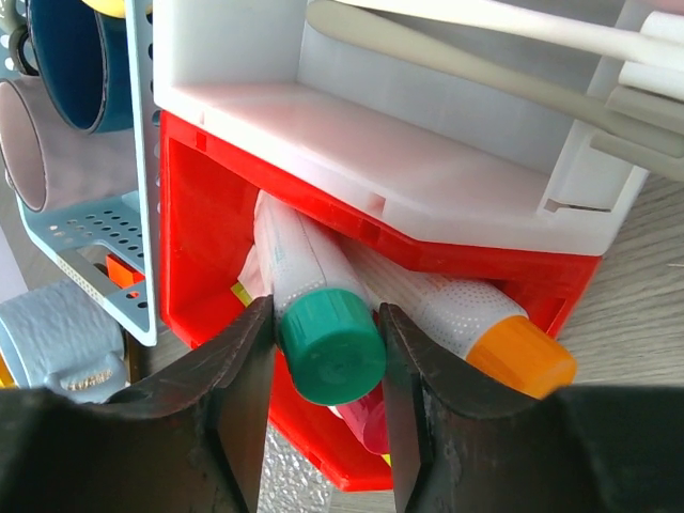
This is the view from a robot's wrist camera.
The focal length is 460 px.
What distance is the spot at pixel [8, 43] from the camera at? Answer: about 12.2 in
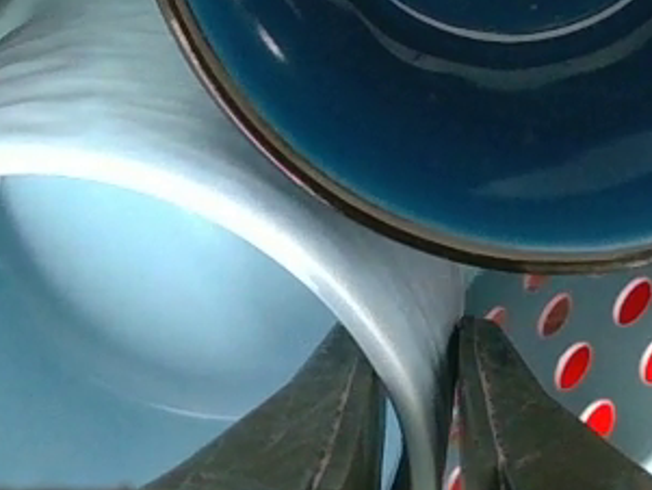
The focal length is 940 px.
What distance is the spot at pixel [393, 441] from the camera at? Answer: about 5.0 in
